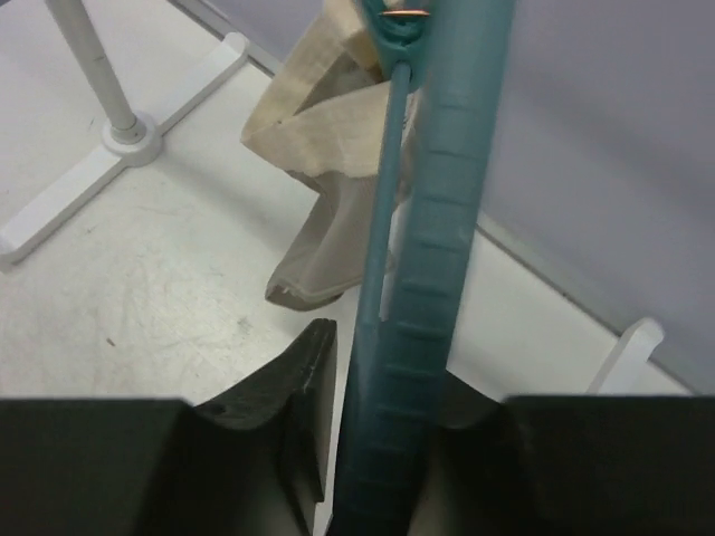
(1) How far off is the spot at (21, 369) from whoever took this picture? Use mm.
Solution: 415
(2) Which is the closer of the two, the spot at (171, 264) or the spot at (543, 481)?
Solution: spot at (543, 481)
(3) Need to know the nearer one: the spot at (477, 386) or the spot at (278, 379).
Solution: spot at (278, 379)
